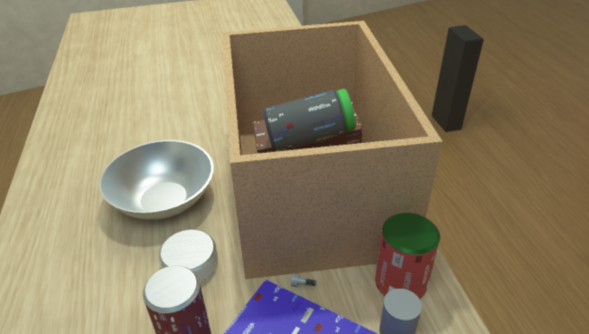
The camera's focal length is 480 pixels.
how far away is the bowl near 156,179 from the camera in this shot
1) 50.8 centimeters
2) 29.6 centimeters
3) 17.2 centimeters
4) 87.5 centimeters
4
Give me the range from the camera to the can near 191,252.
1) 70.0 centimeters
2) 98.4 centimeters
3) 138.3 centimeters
1
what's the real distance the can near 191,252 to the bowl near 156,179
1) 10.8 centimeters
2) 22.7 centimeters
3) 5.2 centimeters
2
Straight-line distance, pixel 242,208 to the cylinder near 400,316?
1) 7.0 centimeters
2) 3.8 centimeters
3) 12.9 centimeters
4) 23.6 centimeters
4
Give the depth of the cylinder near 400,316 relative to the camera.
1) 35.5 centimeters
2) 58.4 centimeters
2
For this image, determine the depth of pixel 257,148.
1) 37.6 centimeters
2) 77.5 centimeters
2
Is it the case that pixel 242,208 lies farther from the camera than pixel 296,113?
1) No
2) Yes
1
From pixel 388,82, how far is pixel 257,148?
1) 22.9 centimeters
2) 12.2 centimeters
1
